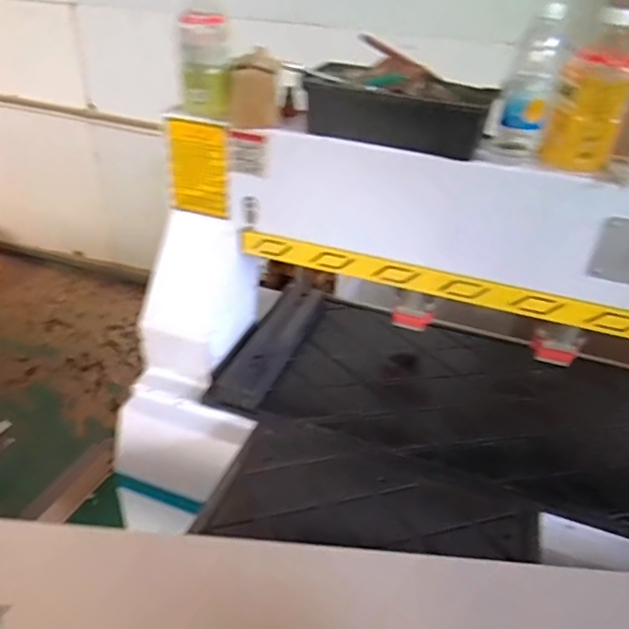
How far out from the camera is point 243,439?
1011 millimetres

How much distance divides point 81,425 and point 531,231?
166.2 centimetres

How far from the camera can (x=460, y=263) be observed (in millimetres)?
1030

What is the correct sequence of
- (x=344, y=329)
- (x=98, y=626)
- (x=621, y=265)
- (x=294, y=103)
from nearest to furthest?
(x=98, y=626) → (x=621, y=265) → (x=294, y=103) → (x=344, y=329)

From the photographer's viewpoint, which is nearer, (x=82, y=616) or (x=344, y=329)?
(x=82, y=616)

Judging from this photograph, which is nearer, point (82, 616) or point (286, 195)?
point (82, 616)

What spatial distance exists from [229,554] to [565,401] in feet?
2.337

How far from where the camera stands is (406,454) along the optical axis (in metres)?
0.982

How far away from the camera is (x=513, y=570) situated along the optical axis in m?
0.784

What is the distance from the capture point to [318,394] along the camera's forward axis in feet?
3.652

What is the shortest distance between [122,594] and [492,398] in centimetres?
74.9

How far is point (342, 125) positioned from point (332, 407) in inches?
20.37

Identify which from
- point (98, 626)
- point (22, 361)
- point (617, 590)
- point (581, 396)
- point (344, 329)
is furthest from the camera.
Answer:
point (22, 361)

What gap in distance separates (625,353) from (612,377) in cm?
19.5

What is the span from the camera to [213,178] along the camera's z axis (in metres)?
1.024

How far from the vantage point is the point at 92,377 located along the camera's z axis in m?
2.362

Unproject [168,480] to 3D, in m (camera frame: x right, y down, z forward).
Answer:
(-0.281, 0.318, 1.063)

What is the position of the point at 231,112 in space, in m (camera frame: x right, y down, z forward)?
(-0.145, -0.356, 0.974)

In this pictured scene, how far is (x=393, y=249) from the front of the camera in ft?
3.544

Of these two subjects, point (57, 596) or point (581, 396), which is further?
point (581, 396)

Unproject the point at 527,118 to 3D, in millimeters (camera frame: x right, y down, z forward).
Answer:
(304, -280, 803)

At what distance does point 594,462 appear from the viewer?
39.33 inches

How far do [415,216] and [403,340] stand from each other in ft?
1.098
